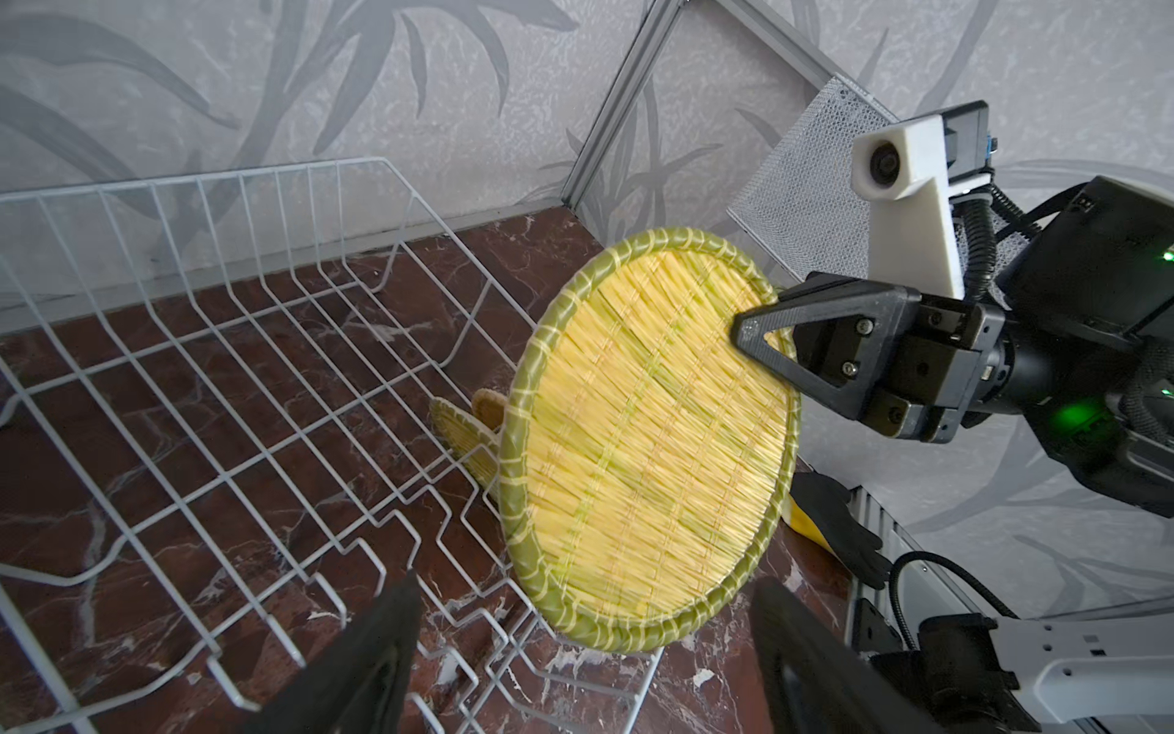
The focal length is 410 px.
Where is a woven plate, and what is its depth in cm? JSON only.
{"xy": [650, 437], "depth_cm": 19.4}
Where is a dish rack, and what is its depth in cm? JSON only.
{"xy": [234, 342], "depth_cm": 35.5}
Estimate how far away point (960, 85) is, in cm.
49.0
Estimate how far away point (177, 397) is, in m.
0.313
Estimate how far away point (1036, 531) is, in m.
0.605
